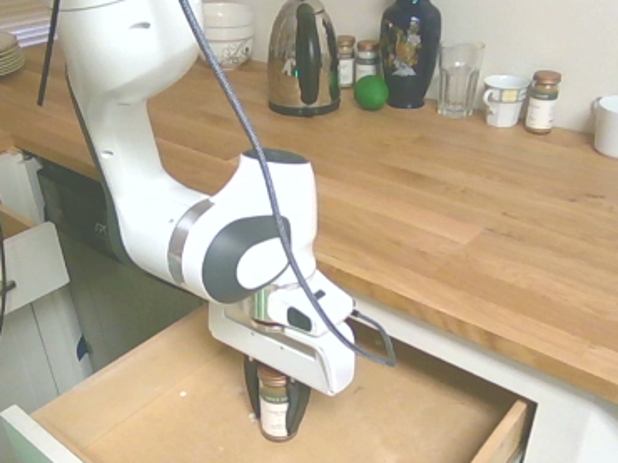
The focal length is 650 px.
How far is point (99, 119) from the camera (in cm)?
55.1
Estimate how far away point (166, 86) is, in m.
0.494
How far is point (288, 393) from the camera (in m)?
0.764
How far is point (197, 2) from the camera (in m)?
0.468
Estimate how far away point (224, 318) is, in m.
0.783
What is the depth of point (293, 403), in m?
0.764
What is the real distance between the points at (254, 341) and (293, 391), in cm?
7.4
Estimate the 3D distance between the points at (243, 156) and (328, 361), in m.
0.231
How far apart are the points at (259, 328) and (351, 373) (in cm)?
12.0
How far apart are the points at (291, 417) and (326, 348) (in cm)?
14.3
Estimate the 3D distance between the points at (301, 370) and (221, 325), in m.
0.127
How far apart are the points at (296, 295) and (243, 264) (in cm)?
11.3
